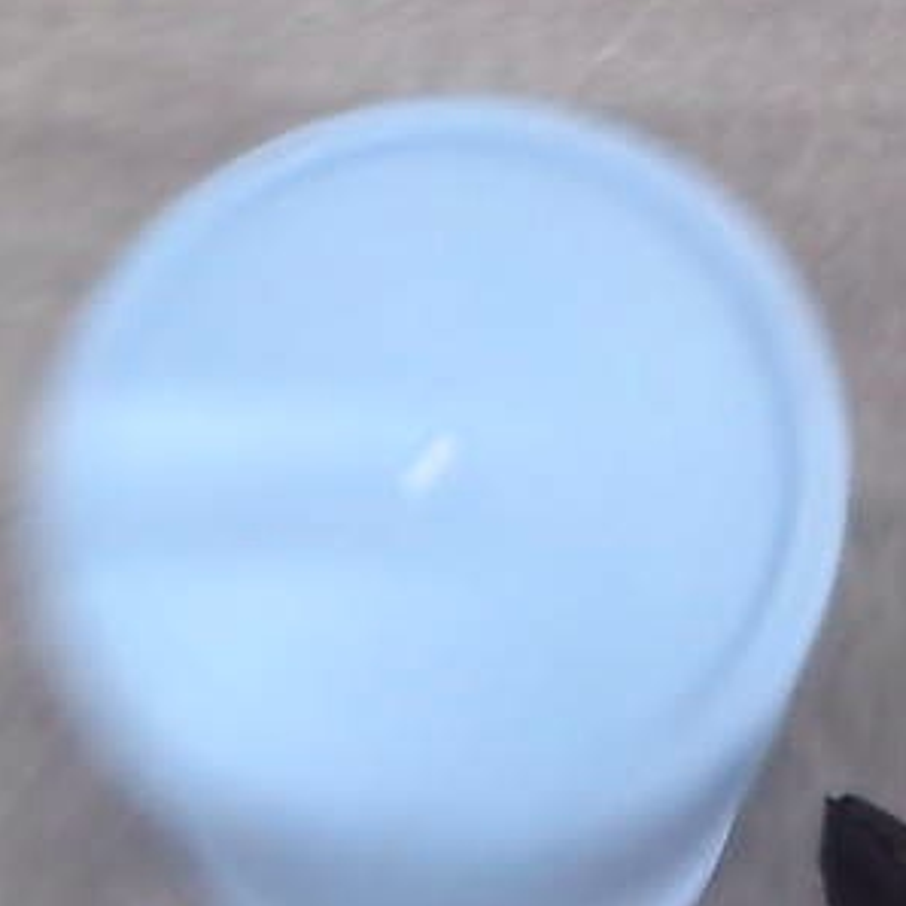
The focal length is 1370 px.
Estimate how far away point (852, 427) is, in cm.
20.6
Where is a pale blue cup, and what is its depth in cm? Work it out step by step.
Position in the image: (439, 491)
Edge pixels: (54, 379), (782, 710)
Size in pixels = √((782 - 54)² + (710 - 379)²) = 800 px
Real size ≈ 5.7 cm
Distance = focal length · real size / size in pixels = 1370 · 5.7 / 800 = 9.8 cm
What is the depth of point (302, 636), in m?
0.094
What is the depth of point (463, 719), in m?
0.092
